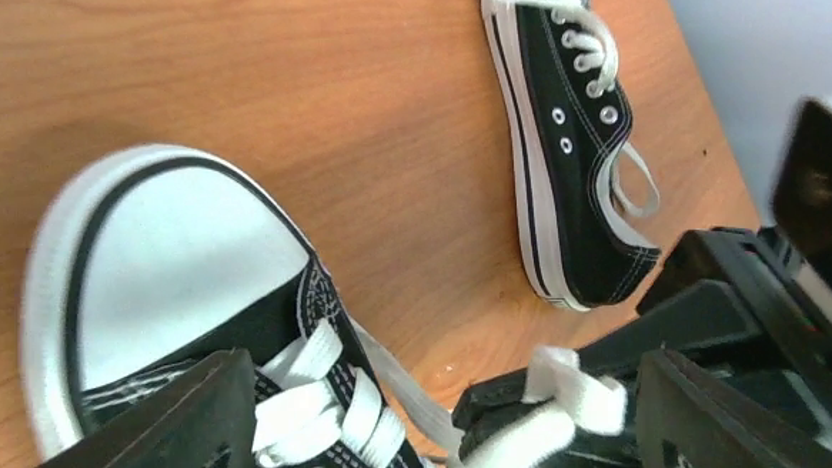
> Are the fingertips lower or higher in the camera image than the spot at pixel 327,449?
In the camera image, the fingertips appear higher than the spot at pixel 327,449.
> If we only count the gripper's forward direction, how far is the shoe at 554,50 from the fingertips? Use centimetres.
About 25.9 centimetres.
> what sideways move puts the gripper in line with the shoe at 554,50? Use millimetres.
Roughly 63 millimetres right.
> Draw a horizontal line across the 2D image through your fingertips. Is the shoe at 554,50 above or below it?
In the 2D image, the shoe at 554,50 is above the fingertips.
